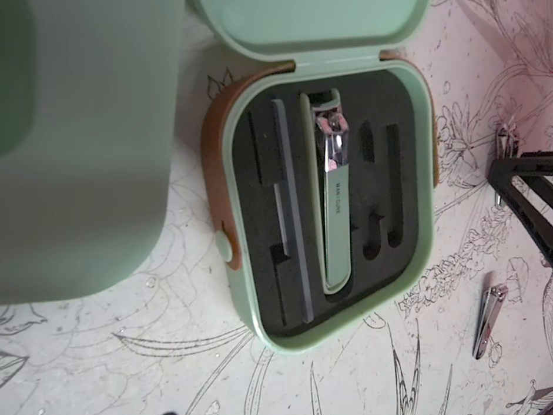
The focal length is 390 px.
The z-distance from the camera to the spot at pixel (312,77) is 6 in.
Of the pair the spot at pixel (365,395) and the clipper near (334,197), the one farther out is the spot at pixel (365,395).
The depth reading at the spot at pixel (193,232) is 6 in.
